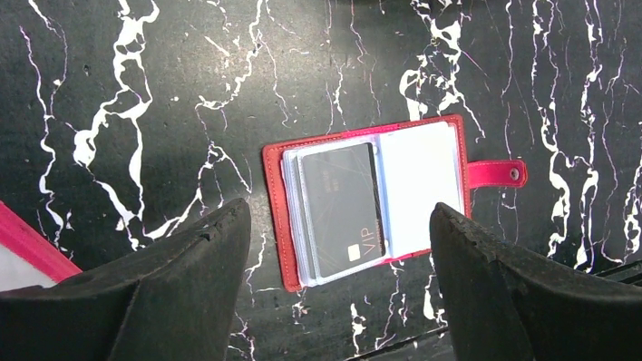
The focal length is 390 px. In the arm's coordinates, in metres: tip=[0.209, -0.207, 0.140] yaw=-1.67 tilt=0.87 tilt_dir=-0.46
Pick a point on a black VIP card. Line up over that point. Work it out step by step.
Black VIP card: pixel (339, 169)
Going straight down, the gripper lands at: (272, 176)
Gap right in the picture ≈ 0.044 m
Gap up in the picture ≈ 0.004 m
Picture right, in the arm's axes = (cos(yaw), sin(yaw)) = (cos(-1.67), sin(-1.67)) = (-0.099, -0.995)
Picture up, in the arm's axes = (-sin(yaw), cos(yaw)) = (0.995, -0.099)
Move = gap right × picture right + gap up × picture up = 0.044 × (-0.099, -0.995) + 0.004 × (0.995, -0.099) = (0.000, -0.044) m
Goal = tip + move = (0.209, -0.207) + (0.000, -0.044) = (0.209, -0.251) m
Distance to move = √(0.000² + (-0.044)²) = 0.044 m
Lined up to begin with (within 0.02 m)? 0.044 ≥ 0.02, so no
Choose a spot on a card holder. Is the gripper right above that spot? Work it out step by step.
Card holder: pixel (403, 163)
Going straight down, the gripper lands at: (272, 176)
Gap right in the picture ≈ 0.095 m
Gap up in the picture ≈ 0.006 m
Picture right, in the arm's axes = (cos(yaw), sin(yaw)) = (cos(-1.67), sin(-1.67)) = (-0.099, -0.995)
Picture up, in the arm's axes = (-sin(yaw), cos(yaw)) = (0.995, -0.099)
Move = gap right × picture right + gap up × picture up = 0.095 × (-0.099, -0.995) + 0.006 × (0.995, -0.099) = (-0.003, -0.095) m
Goal = tip + move = (0.209, -0.207) + (-0.003, -0.095) = (0.206, -0.302) m
Distance to move = √((-0.003)² + (-0.095)²) = 0.095 m
Lined up (within 0.02 m)? 0.095 ≥ 0.02, so no
